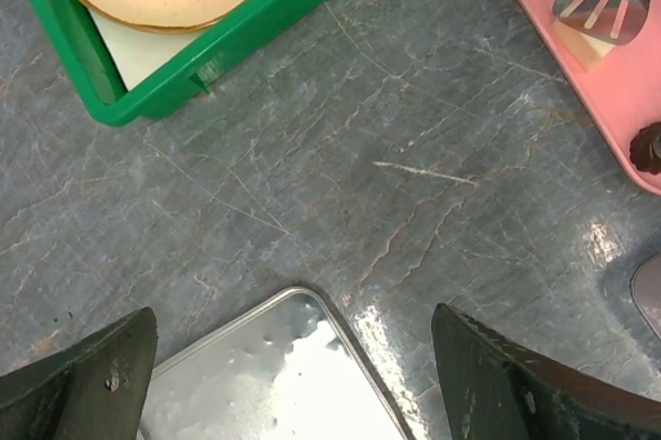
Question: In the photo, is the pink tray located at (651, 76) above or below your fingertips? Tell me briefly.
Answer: In the photo, the pink tray located at (651, 76) is above the fingertips.

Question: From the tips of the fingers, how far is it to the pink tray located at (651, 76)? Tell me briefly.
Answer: 28.1 centimetres, roughly.

